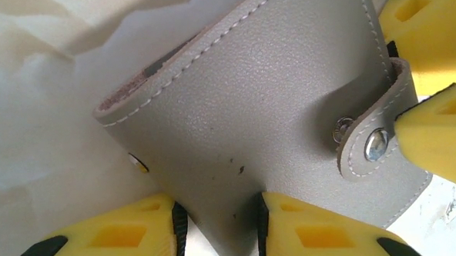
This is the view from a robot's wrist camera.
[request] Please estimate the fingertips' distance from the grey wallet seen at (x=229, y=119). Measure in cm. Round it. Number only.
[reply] 3
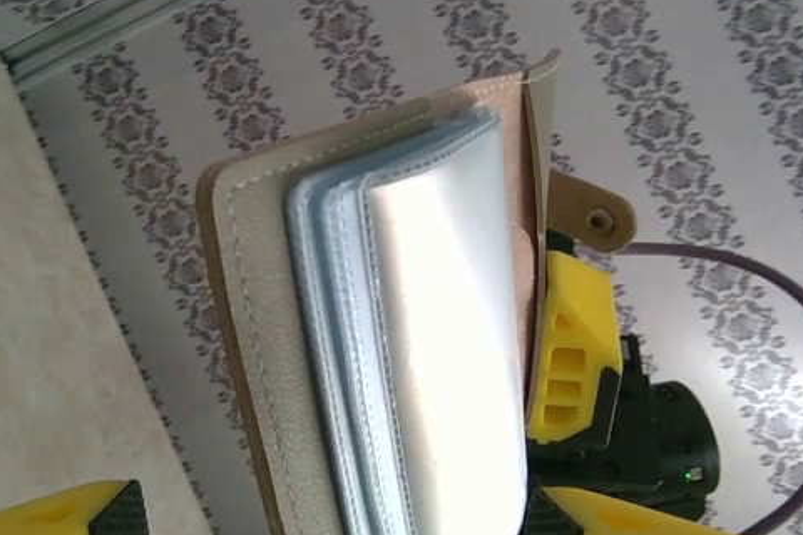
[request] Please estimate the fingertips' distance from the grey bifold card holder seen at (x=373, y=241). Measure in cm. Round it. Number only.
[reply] 4
